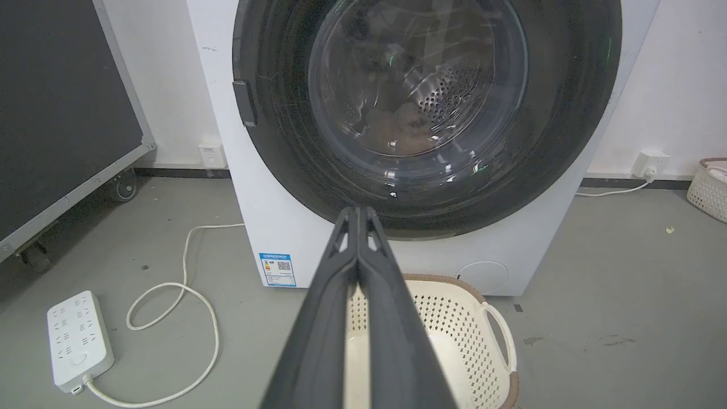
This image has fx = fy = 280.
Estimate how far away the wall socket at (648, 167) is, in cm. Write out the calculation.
Physical size ≈ 11.0 cm
Edges: (643, 177), (657, 150)
Size in the image = √((657 − 643)² + (177 − 150)²) = 30 px
Distance = focal length × physical size ÷ size in the image = 280 × 11.0 ÷ 30 = 102.7 cm
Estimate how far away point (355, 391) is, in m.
0.490
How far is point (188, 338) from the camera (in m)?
0.592
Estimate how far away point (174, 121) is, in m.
1.034
